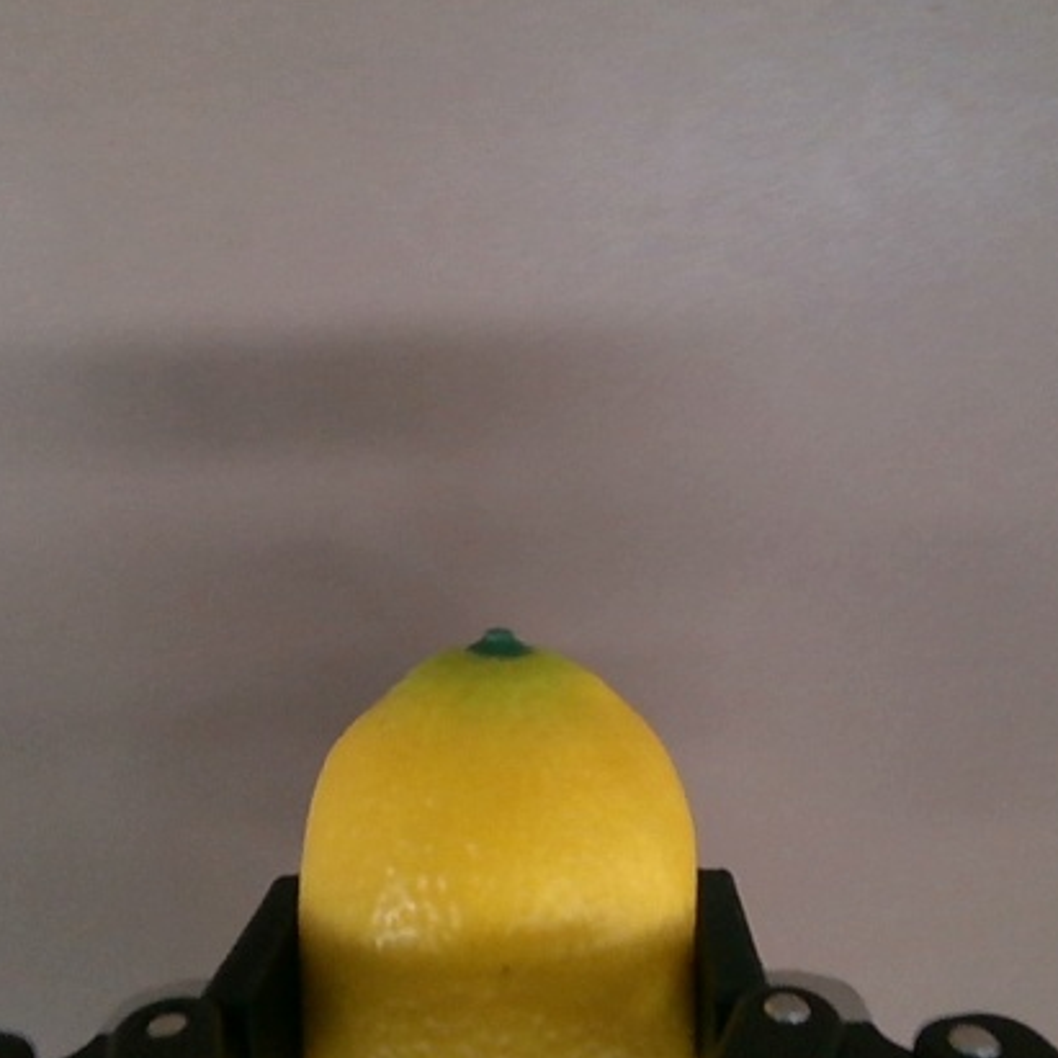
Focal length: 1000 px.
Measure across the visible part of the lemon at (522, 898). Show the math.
Physical span ≈ 5.4 cm
Endpoints: (302, 898), (693, 898)
Apparent span = 693 − 302 = 391 px
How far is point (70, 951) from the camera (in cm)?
31.2
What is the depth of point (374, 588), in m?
0.28
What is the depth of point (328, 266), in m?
0.25
